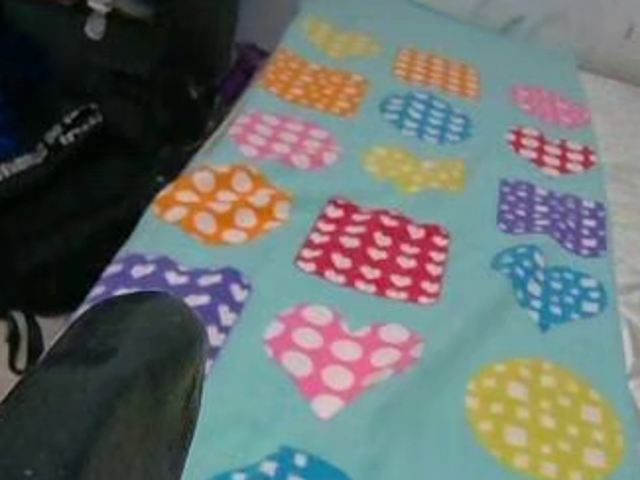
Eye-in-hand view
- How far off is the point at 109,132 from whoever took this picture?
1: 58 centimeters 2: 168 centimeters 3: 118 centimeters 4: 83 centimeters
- 3
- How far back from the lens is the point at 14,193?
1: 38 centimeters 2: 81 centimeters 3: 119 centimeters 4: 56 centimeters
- 3
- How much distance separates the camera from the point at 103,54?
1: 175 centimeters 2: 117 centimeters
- 2
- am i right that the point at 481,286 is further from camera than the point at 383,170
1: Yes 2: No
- 2
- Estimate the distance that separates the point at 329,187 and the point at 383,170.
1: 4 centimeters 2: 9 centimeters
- 2
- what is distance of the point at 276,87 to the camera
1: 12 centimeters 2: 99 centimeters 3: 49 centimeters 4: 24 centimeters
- 2
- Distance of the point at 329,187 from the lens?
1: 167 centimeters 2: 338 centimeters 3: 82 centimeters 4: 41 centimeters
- 3
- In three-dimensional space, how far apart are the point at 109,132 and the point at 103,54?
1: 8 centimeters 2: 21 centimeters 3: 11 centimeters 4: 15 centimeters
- 3
